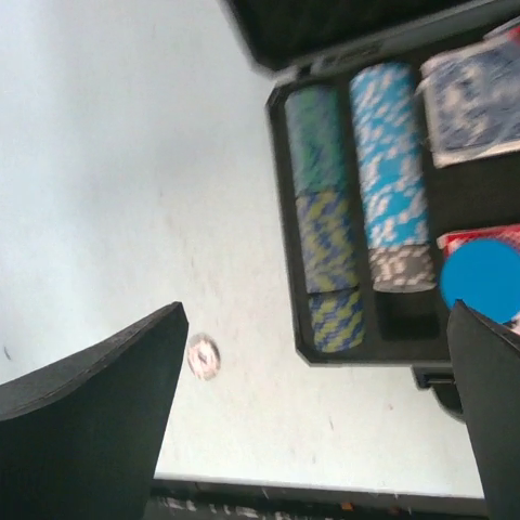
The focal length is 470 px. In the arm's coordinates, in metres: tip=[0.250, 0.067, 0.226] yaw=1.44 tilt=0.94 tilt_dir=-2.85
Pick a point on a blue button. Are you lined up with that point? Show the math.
Blue button: pixel (486, 271)
Going straight down, the gripper lands at: (439, 274)
Error right in the picture ≈ 0.028 m
Error up in the picture ≈ 0.003 m
Picture right, in the arm's axes = (cos(yaw), sin(yaw)) = (cos(1.44), sin(1.44)) = (0.130, 0.991)
Picture up, in the arm's axes = (-sin(yaw), cos(yaw)) = (-0.991, 0.130)
Move = error right × picture right + error up × picture up = 0.028 × (0.130, 0.991) + 0.003 × (-0.991, 0.130) = (0.001, 0.028) m
Goal = tip + move = (0.250, 0.067) + (0.001, 0.028) = (0.251, 0.095) m
Distance to move = √(0.001² + 0.028²) = 0.028 m
Lined up (within 0.02 m)? 0.028 ≥ 0.02, so no
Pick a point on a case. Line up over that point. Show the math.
Case: pixel (314, 38)
Going straight down, the gripper lands at: (439, 274)
Error right in the picture ≈ -0.093 m
Error up in the picture ≈ 0.159 m
Picture right, in the arm's axes = (cos(yaw), sin(yaw)) = (cos(1.44), sin(1.44)) = (0.130, 0.991)
Picture up, in the arm's axes = (-sin(yaw), cos(yaw)) = (-0.991, 0.130)
Move = error right × picture right + error up × picture up = -0.093 × (0.130, 0.991) + 0.159 × (-0.991, 0.130) = (-0.170, -0.071) m
Goal = tip + move = (0.250, 0.067) + (-0.170, -0.071) = (0.080, -0.004) m
Distance to move = √((-0.170)² + (-0.071)²) = 0.184 m
Lined up already (within 0.02 m)? 0.184 ≥ 0.02, so no
